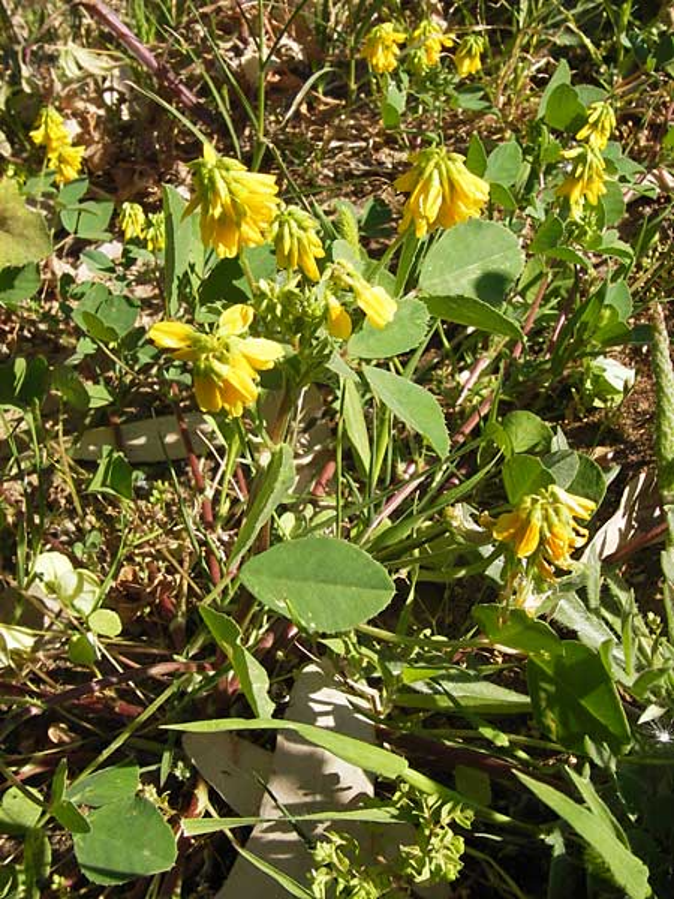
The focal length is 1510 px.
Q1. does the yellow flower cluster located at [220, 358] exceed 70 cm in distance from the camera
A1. No.

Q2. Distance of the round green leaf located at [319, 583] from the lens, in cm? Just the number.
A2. 30.4

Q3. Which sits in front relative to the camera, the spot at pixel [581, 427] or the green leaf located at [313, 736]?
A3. green leaf located at [313, 736]

